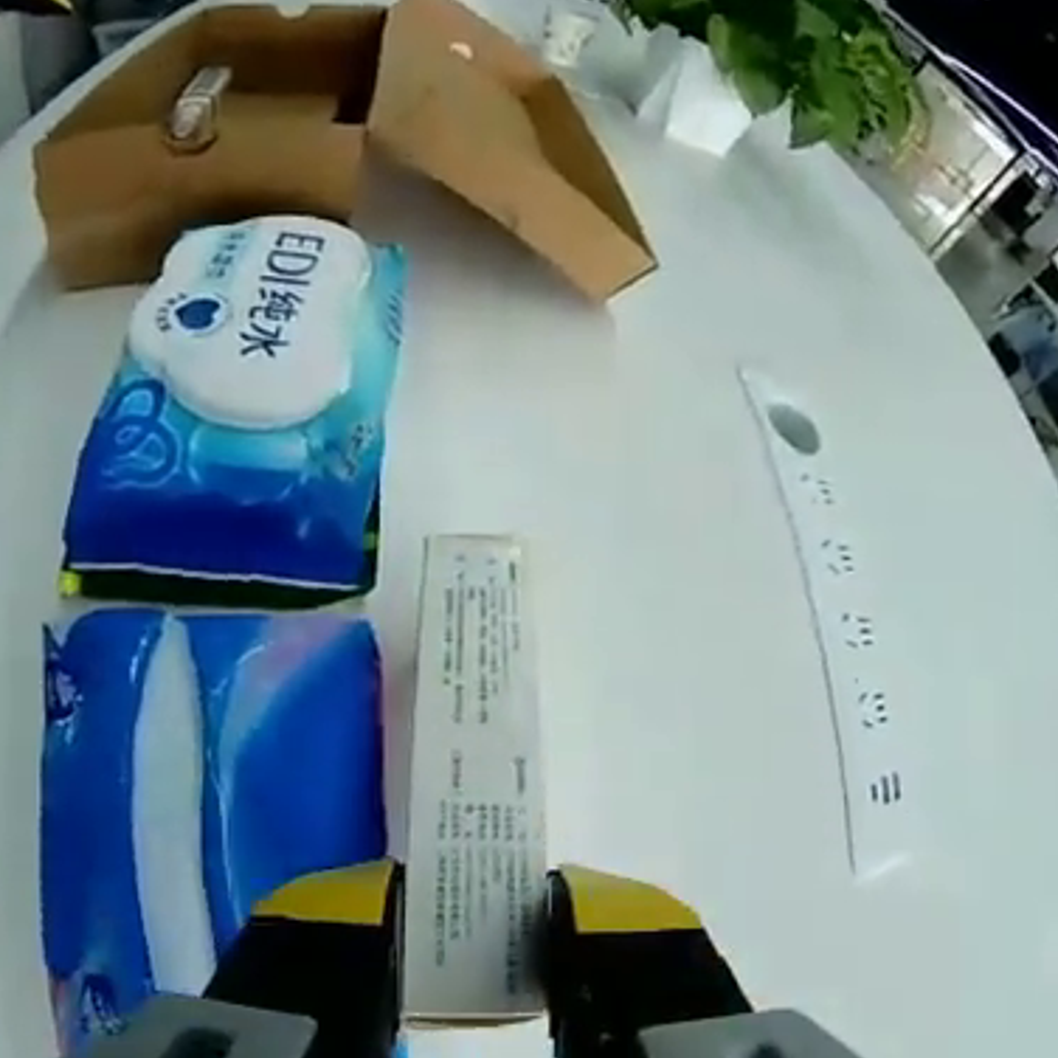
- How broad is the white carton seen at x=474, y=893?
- 0.027 meters
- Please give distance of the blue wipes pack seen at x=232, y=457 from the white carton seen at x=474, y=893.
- 0.125 meters
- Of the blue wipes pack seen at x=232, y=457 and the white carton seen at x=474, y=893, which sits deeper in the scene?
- the blue wipes pack
